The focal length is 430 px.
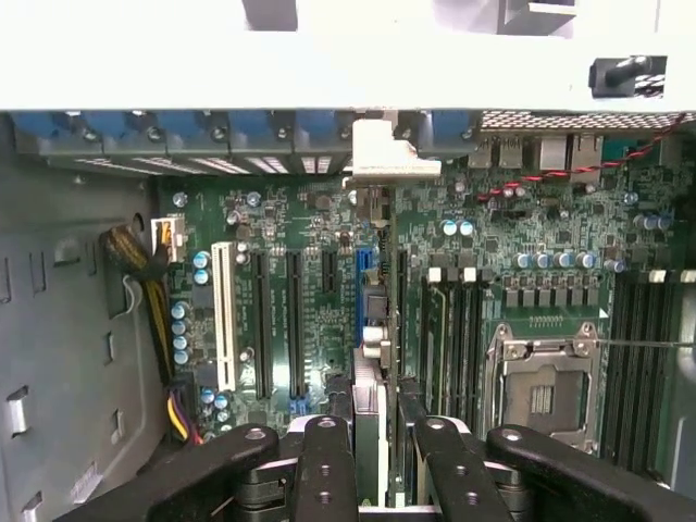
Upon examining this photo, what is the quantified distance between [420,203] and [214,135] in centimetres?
14.5

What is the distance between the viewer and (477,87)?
0.101m

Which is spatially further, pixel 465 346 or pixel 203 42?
pixel 465 346

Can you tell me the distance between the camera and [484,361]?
0.880ft

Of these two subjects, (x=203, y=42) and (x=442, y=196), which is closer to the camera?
(x=203, y=42)

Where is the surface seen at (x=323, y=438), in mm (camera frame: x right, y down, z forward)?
(-5, 41, 100)

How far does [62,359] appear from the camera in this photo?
6.33 inches

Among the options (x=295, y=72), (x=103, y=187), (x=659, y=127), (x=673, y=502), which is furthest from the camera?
(x=659, y=127)

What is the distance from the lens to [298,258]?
0.244m

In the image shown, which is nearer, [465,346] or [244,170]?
[244,170]

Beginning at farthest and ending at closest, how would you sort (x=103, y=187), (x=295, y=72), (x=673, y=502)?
(x=103, y=187) → (x=295, y=72) → (x=673, y=502)

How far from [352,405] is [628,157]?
233mm

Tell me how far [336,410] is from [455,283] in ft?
0.469

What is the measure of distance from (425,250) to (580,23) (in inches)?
6.85

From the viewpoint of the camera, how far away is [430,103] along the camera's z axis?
101mm

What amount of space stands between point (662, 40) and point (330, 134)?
0.297ft

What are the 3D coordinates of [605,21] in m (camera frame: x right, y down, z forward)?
(0.163, -0.154, 0.266)

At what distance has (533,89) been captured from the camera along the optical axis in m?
0.102

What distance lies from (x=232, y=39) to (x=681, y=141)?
0.248 meters

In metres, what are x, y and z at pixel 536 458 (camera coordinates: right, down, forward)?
(0.042, 0.042, 0.093)

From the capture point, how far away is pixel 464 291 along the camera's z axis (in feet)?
0.844

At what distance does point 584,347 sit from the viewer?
26.8 centimetres

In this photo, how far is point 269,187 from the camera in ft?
0.808
